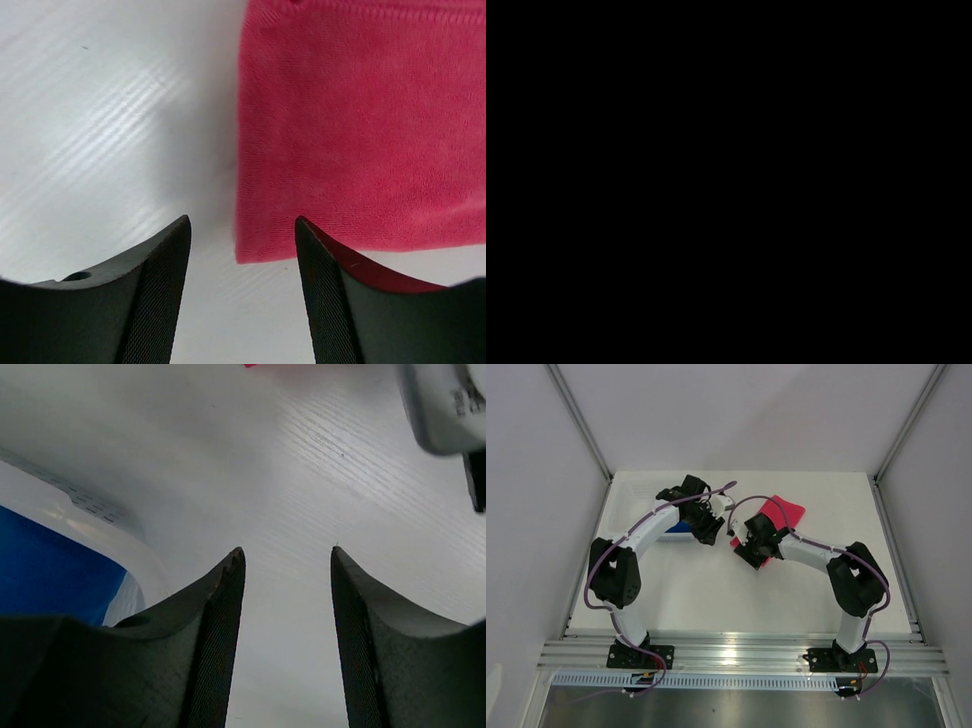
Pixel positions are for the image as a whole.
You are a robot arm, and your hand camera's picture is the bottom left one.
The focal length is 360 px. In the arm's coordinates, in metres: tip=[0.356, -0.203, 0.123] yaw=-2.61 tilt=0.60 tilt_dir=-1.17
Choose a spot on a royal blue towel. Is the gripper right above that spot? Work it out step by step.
Royal blue towel: at (42, 574)
Going straight down, the gripper lands at: (274, 489)
Gap right in the picture ≈ -0.143 m
Gap up in the picture ≈ -0.039 m
Picture right, in the arm's axes = (cos(yaw), sin(yaw)) = (cos(-2.61), sin(-2.61)) = (-0.862, -0.507)
Picture up, in the arm's axes = (-sin(yaw), cos(yaw)) = (0.507, -0.862)
Move = gap right × picture right + gap up × picture up = -0.143 × (-0.862, -0.507) + (-0.039) × (0.507, -0.862) = (0.103, 0.106) m
Target = tip + move = (0.356, -0.203) + (0.103, 0.106) = (0.459, -0.097) m
Distance to move = √(0.103² + 0.106²) = 0.148 m
Lined up (within 0.02 m)? 0.148 ≥ 0.02, so no
